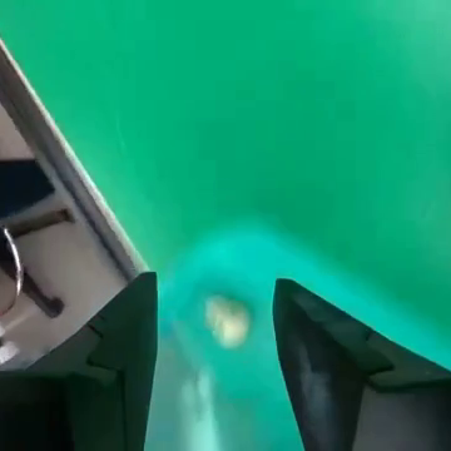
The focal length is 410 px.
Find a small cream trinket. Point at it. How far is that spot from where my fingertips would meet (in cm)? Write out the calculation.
Where the fingertips would meet: at (217, 295), depth: about 10.9 cm
Small cream trinket: at (226, 321), depth: about 22.5 cm
Ahead = object depth - fingertip depth = 22.5 - 10.9 = 11.6 cm
Right of the fingertips: about 1.6 cm
Down from the fingertips: about 3.4 cm
Total distance = sqrt(ahead^2 + right^2 + down^2) = sqrt(11.6^2 + 1.6^2 + 3.4^2) = 12.2 cm
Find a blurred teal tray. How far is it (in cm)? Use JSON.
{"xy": [207, 256], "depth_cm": 22.8}
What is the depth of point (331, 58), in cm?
17.4
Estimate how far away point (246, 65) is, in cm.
18.8
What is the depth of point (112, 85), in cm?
21.7
